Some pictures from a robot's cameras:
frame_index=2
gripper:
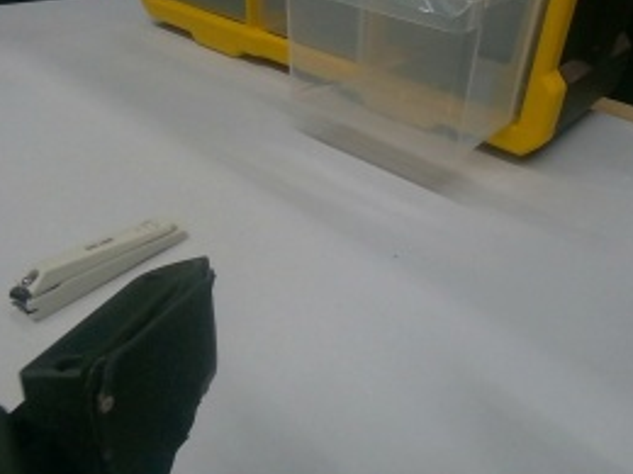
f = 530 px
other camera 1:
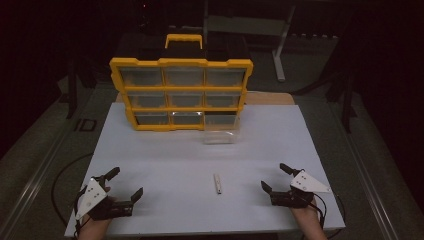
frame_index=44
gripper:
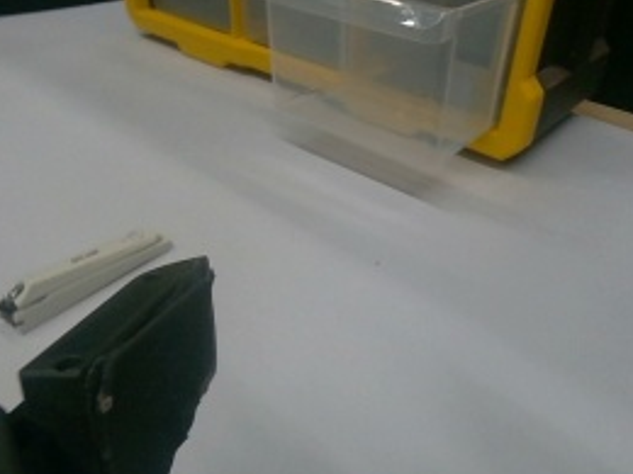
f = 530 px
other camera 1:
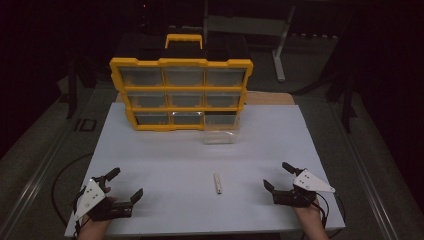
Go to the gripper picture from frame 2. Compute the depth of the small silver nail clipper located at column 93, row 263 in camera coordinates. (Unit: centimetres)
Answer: 20.9 cm
